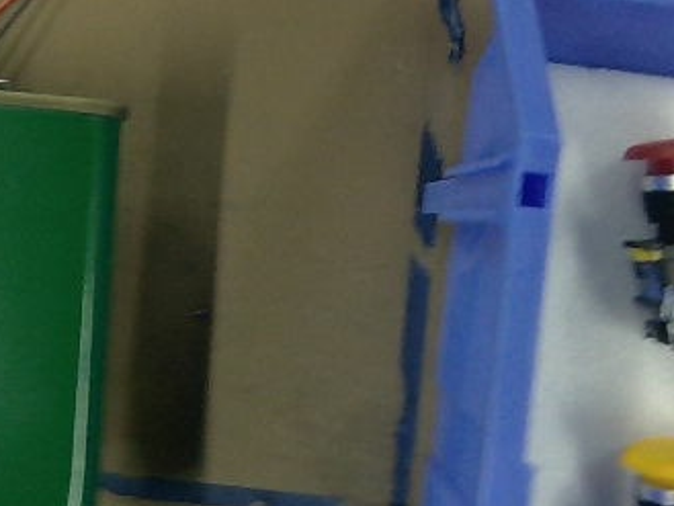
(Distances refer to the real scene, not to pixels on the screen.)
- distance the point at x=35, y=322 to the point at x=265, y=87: 5.6 in
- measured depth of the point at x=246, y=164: 16.1 in
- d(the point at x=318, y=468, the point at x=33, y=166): 7.1 in
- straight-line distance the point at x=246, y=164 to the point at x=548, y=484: 7.1 in
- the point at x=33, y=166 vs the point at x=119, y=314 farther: The point at x=119, y=314
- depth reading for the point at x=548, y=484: 15.6 in
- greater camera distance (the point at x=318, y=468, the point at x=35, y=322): The point at x=318, y=468
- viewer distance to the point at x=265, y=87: 16.0 in
